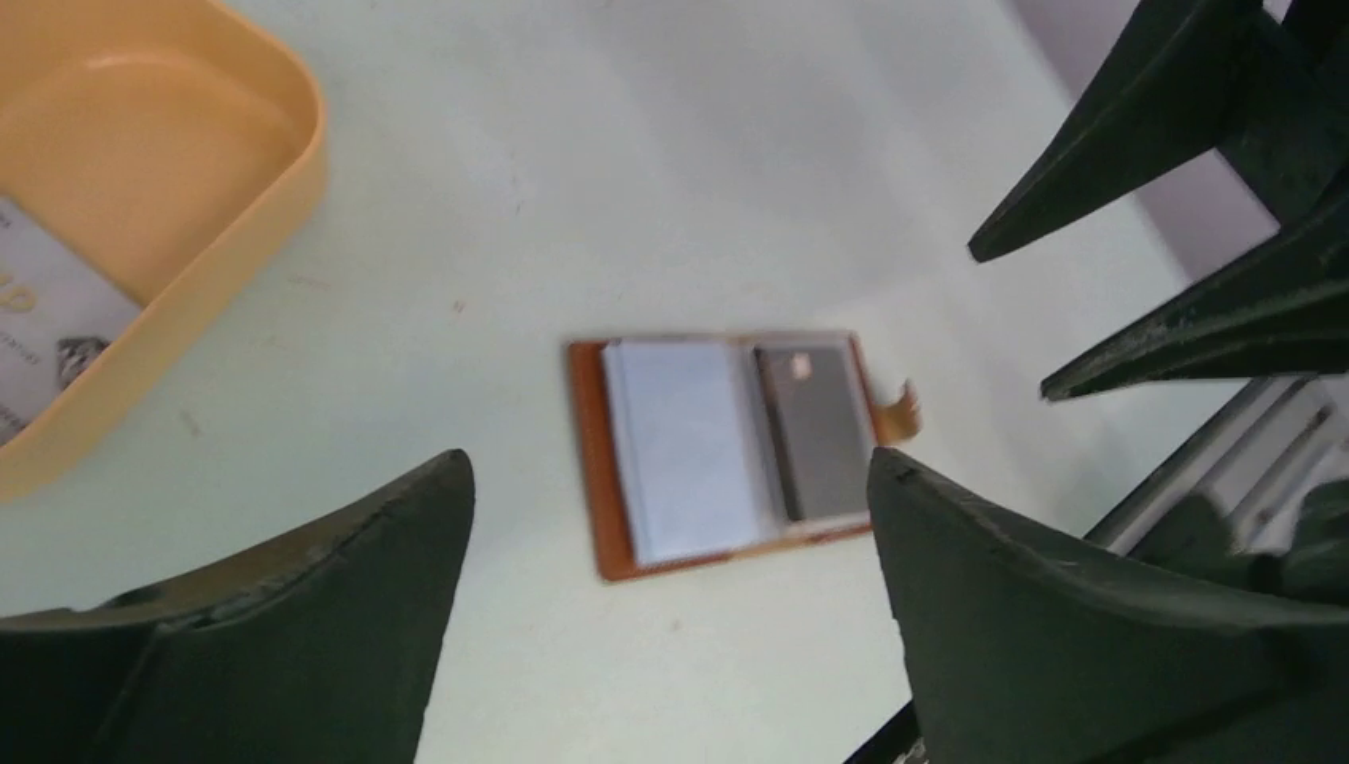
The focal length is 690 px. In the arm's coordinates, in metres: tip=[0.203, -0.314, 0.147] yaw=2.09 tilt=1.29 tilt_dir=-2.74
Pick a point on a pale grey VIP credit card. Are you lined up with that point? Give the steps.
Pale grey VIP credit card: at (67, 311)
Spot straight below the gripper: (531, 553)
Error right in the picture ≈ -0.168 m
Error up in the picture ≈ 0.072 m
Picture right, in the arm's axes = (cos(yaw), sin(yaw)) = (cos(2.09), sin(2.09)) = (-0.496, 0.868)
Picture up, in the arm's axes = (-sin(yaw), cos(yaw)) = (-0.868, -0.496)
Move = error right * picture right + error up * picture up = -0.168 * (-0.496, 0.868) + 0.072 * (-0.868, -0.496) = (0.021, -0.182) m
Target = tip + move = (0.203, -0.314) + (0.021, -0.182) = (0.224, -0.496) m
Distance to move = sqrt(0.021^2 + (-0.182)^2) = 0.183 m
Lined up (within 0.02 m)? 0.183 >= 0.02, so no
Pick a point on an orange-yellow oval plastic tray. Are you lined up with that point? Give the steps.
Orange-yellow oval plastic tray: at (166, 158)
Spot straight below the gripper: (531, 553)
Error right in the picture ≈ -0.154 m
Error up in the picture ≈ 0.139 m
Picture right, in the arm's axes = (cos(yaw), sin(yaw)) = (cos(2.09), sin(2.09)) = (-0.496, 0.868)
Picture up, in the arm's axes = (-sin(yaw), cos(yaw)) = (-0.868, -0.496)
Move = error right * picture right + error up * picture up = -0.154 * (-0.496, 0.868) + 0.139 * (-0.868, -0.496) = (-0.044, -0.203) m
Target = tip + move = (0.203, -0.314) + (-0.044, -0.203) = (0.159, -0.517) m
Distance to move = sqrt((-0.044)^2 + (-0.203)^2) = 0.208 m
Lined up (within 0.02 m)? 0.208 >= 0.02, so no
